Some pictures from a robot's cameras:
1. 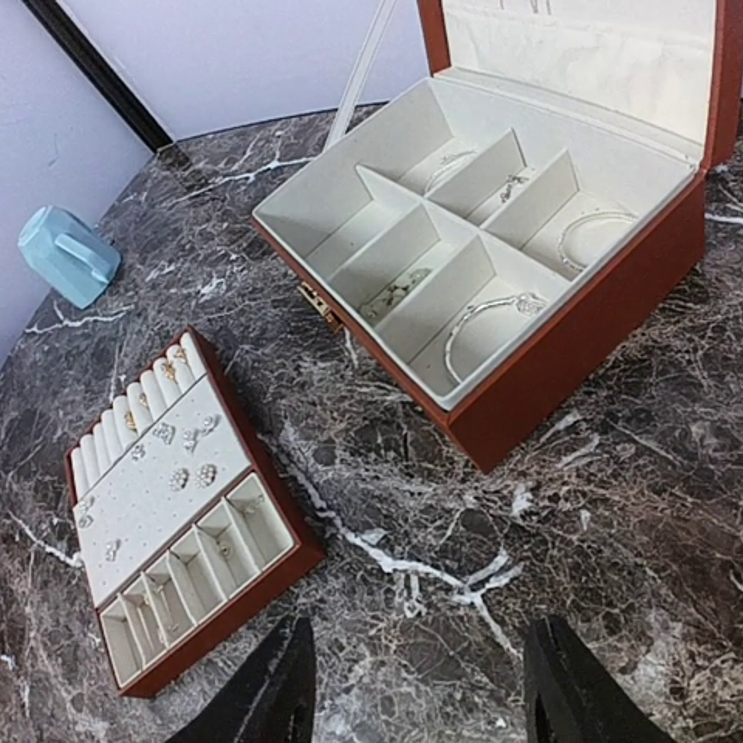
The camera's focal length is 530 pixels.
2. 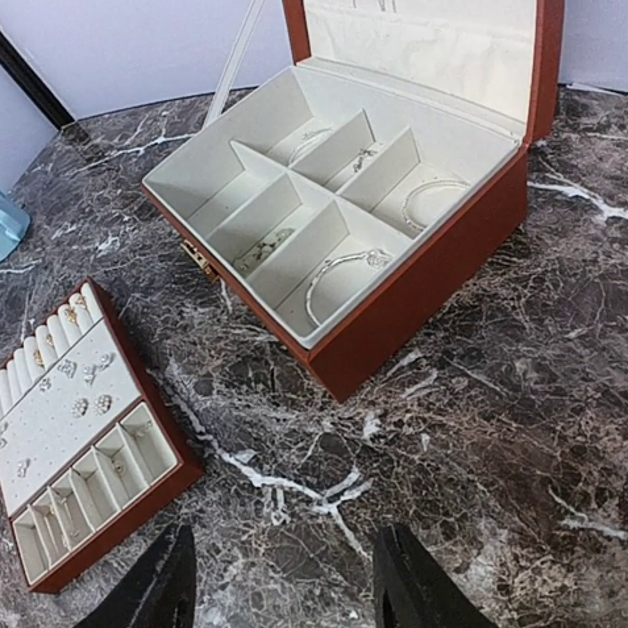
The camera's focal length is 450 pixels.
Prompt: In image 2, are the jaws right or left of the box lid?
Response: left

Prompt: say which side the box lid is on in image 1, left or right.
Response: right

